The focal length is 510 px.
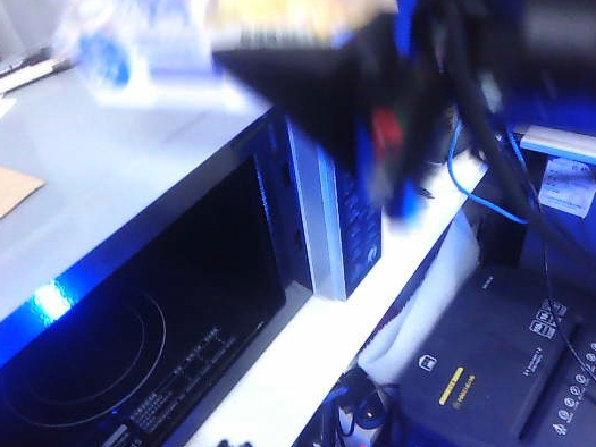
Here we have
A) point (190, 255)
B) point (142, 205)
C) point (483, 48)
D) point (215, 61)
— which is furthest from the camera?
point (190, 255)

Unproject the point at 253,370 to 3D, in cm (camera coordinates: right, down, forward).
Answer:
(-4.4, 14.6, 50.5)

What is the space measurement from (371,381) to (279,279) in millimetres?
429

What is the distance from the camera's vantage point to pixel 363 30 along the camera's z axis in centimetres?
17.6

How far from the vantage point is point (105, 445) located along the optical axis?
42.8 centimetres

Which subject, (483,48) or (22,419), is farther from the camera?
(22,419)

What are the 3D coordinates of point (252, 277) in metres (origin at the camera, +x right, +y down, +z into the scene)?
(-0.046, 0.054, 0.515)

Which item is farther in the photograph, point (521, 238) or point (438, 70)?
point (521, 238)

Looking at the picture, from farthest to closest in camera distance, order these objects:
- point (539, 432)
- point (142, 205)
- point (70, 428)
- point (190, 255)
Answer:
point (539, 432), point (190, 255), point (70, 428), point (142, 205)

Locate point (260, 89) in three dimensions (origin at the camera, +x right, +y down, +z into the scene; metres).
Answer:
(-0.014, -0.049, 0.191)

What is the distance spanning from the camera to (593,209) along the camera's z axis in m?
0.737

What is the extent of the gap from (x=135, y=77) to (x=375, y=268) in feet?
1.382

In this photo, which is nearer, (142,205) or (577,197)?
(142,205)

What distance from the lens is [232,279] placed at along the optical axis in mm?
542

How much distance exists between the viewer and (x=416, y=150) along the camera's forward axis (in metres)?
0.168

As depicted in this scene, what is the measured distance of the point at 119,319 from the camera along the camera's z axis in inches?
20.67

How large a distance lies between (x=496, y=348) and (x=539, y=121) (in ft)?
2.200

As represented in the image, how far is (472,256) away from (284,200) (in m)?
0.587

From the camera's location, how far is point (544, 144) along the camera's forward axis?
2.381 feet

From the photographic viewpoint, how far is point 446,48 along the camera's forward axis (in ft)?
0.569

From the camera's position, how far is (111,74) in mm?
226

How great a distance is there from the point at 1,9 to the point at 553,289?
0.934m

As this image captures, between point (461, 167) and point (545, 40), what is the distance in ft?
1.896
